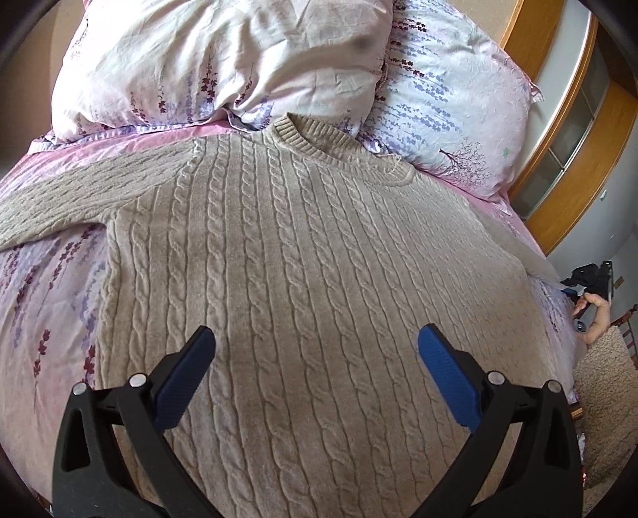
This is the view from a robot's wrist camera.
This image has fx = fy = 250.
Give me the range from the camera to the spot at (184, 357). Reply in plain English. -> About 3.1 inches.
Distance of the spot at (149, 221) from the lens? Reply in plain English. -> Approximately 5.7 inches.
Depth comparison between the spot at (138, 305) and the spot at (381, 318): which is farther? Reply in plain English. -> The spot at (381, 318) sits farther back.
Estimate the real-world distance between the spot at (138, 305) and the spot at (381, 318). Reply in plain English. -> It's about 6.3 inches.
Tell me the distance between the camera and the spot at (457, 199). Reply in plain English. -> Approximately 13.7 inches.
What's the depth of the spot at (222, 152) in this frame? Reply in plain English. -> I'd say 9.3 inches.
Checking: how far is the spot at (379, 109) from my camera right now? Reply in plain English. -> Depth: 12.7 inches.
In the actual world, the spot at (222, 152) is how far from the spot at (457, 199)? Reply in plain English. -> 13.9 inches or so.
